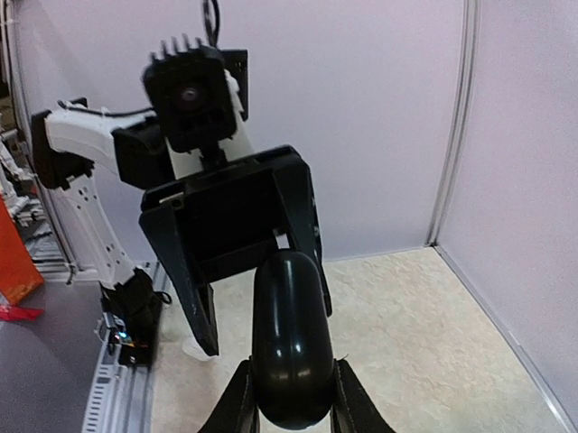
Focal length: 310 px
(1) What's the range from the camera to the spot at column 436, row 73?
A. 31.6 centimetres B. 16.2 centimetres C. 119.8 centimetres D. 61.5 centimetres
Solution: D
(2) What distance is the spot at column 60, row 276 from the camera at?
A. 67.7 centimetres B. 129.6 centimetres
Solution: A
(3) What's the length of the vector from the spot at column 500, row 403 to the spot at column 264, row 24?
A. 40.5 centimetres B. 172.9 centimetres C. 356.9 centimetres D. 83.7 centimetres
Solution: D
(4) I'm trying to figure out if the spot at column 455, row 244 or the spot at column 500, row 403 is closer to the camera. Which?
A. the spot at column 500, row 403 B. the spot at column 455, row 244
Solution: A
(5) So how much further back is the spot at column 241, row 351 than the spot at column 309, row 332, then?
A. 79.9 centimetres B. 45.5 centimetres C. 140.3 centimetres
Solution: B
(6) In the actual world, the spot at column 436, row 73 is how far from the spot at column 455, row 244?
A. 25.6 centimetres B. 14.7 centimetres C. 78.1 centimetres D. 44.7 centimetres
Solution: D
